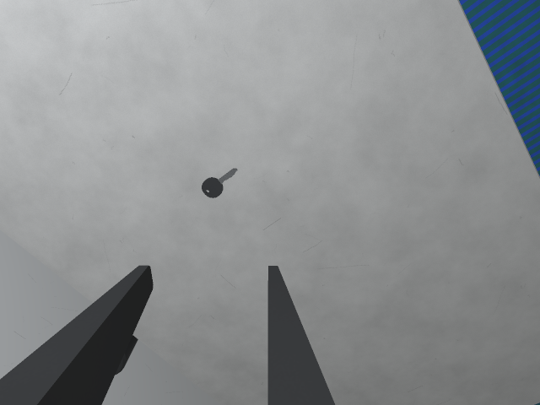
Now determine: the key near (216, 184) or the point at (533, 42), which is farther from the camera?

the point at (533, 42)

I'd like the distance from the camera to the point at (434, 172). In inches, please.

13.4 inches

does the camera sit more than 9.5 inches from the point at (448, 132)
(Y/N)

Y

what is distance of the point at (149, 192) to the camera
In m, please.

0.354 metres

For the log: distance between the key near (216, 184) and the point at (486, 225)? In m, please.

0.319 metres

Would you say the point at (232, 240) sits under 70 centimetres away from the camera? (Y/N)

Y

